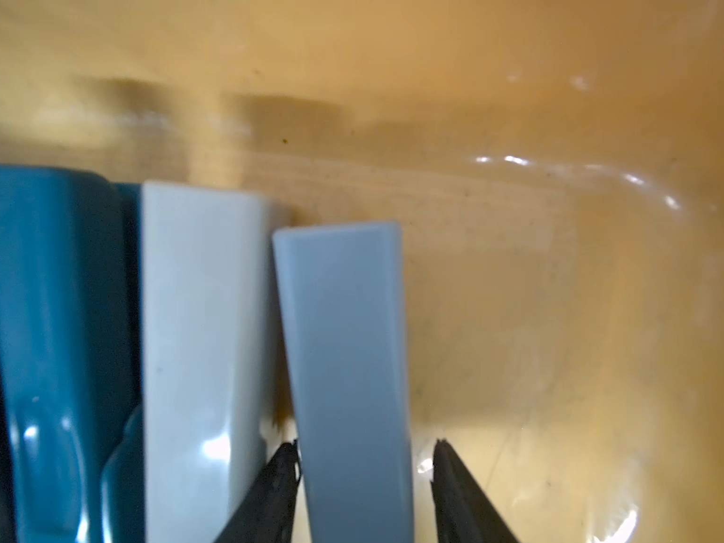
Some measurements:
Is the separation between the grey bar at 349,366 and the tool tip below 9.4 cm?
Yep
